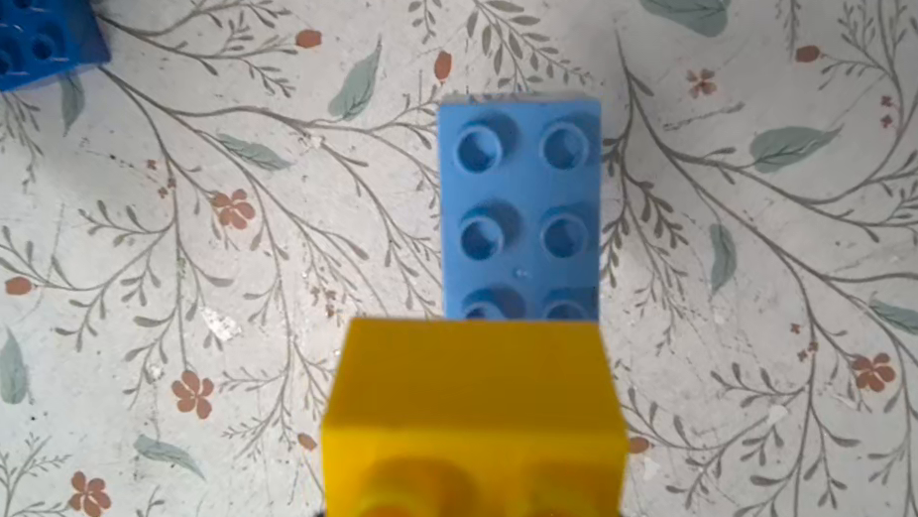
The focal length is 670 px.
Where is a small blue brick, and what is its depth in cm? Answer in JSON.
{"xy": [519, 151], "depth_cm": 12.7}
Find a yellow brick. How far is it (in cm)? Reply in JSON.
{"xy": [474, 433], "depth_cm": 7.2}
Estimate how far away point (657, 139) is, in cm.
24.3
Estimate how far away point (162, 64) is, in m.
0.24
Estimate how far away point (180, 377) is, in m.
0.26
